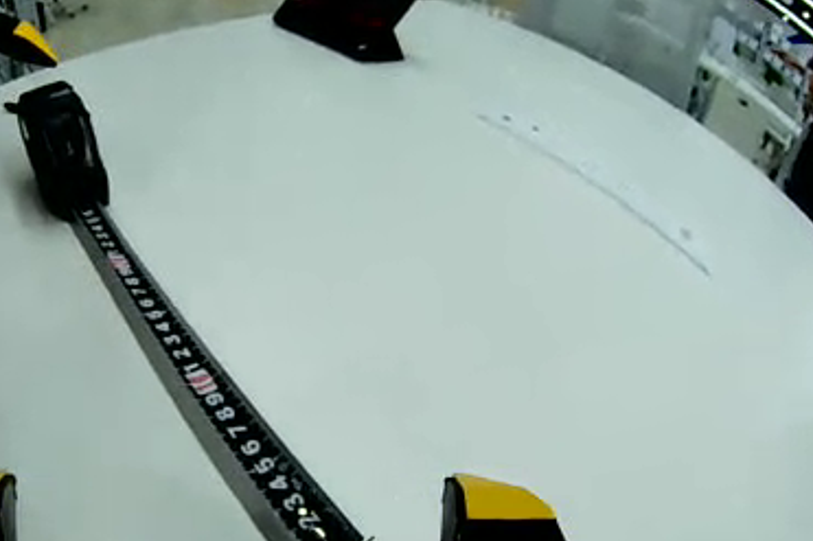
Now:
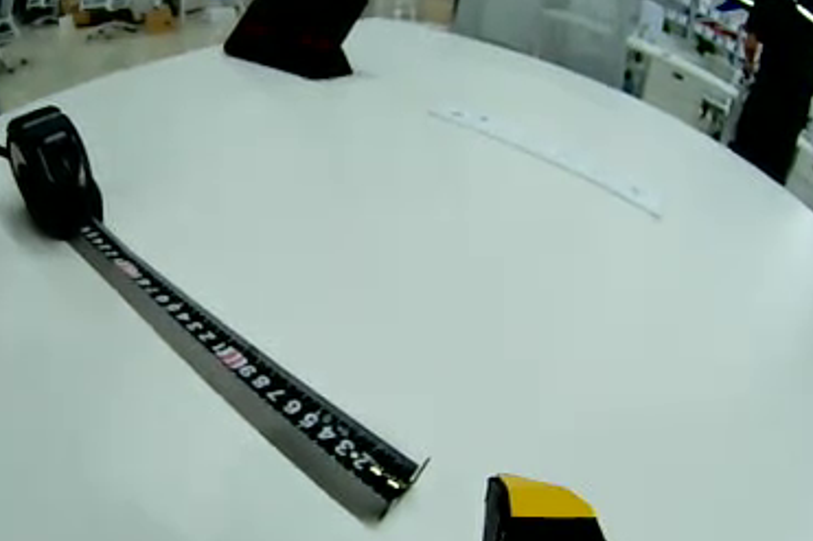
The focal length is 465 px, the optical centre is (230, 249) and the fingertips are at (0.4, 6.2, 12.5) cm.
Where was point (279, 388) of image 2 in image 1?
[241, 424]
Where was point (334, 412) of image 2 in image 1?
[291, 461]
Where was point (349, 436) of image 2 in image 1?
[301, 491]
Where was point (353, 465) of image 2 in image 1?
[298, 523]
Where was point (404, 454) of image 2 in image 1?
[351, 523]
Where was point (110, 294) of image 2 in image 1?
[100, 288]
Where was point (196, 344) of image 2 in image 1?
[168, 362]
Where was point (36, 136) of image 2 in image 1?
[42, 116]
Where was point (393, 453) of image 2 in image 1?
[341, 518]
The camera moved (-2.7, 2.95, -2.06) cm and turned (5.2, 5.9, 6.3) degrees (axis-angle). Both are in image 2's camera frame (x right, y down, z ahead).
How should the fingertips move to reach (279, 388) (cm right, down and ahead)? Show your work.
Same point in image 1: (241, 424)
Lens distortion: small
With the camera's turn undone = (241, 424) rotated by (-5.2, -5.9, -6.3) degrees = (215, 474)
Disparity in y = 474 − 388 = 86 px
Pixels from centre = 474 − 249 = 225 px
Depth = (focal length × move down − pixels from centre × move ahead) / disparity = (465 × 2.95 − 225 × (-2.06)) / 86 = (1371.75 − (-463.5)) / 86 = 1835.25 / 86 = 21.3 cm
Right of the camera ≈ 2.3 cm
Down from the camera ≈ 6.6 cm
From the fingertips = (right, down, depth) − fingertips = (2.3, 6.6, 21.3) − (0.4, 6.2, 12.5) = (1.9, 0.4, 8.8) cm
Between the fingers? no
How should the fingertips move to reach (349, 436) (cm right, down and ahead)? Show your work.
Same point in image 1: (301, 491)
Lens distortion: too large to triangulate
Depth by eye ≈ 18.1 cm
Right of the camera ≈ 5.1 cm
Down from the camera ≈ 7.9 cm
From the fingertips = (right, down, depth) − fingertips = (5.1, 7.9, 18.1) − (0.4, 6.2, 12.5) = (4.7, 1.7, 5.6) cm
Between the fingers? no
